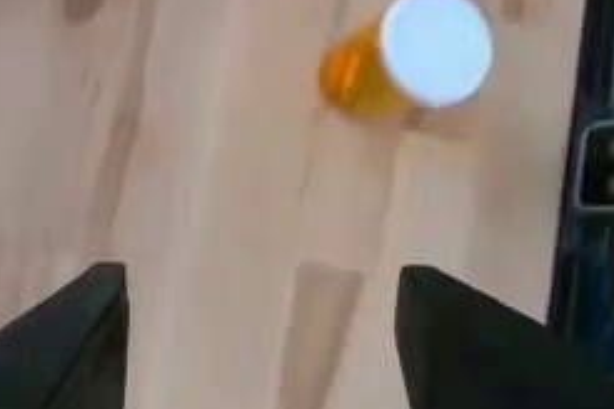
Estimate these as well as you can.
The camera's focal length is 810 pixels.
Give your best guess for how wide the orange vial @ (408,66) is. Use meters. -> 0.041 meters.
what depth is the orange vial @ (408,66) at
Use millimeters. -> 304 millimeters.
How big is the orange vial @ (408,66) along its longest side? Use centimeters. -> 7.0 centimeters.
